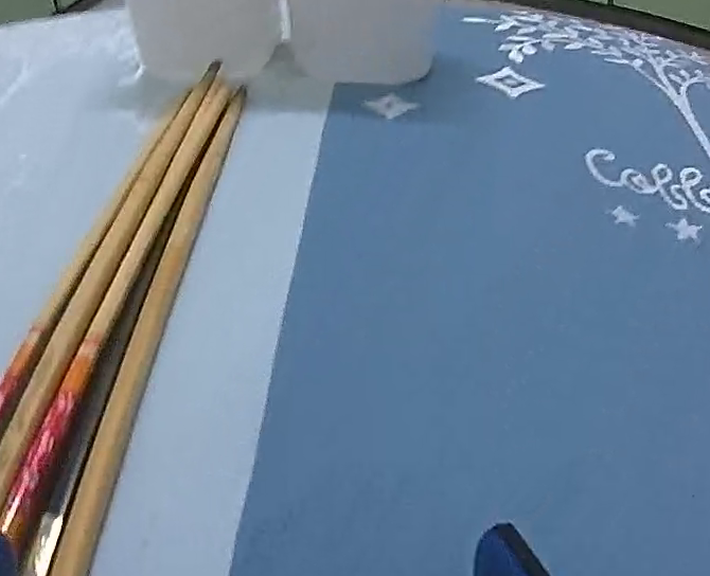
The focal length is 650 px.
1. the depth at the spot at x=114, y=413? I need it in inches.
5.9 in
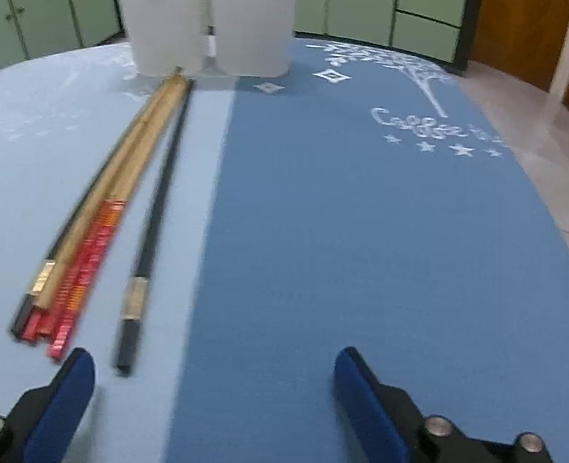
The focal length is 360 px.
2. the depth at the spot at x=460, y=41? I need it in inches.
65.1 in
